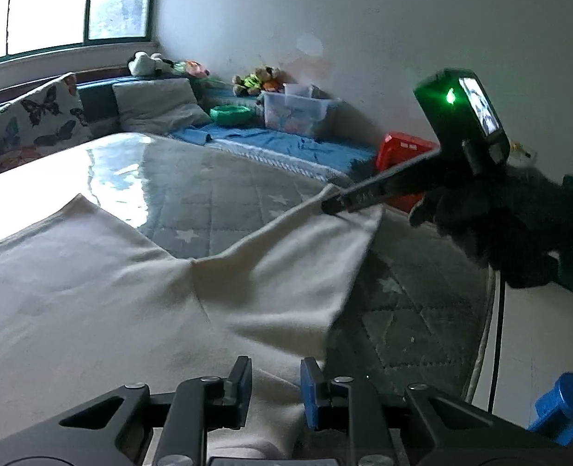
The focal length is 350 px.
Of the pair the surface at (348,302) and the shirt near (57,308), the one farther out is the surface at (348,302).
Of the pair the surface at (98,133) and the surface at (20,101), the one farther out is the surface at (98,133).
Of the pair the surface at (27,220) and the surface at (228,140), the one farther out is the surface at (228,140).
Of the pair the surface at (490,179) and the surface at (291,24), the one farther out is the surface at (291,24).
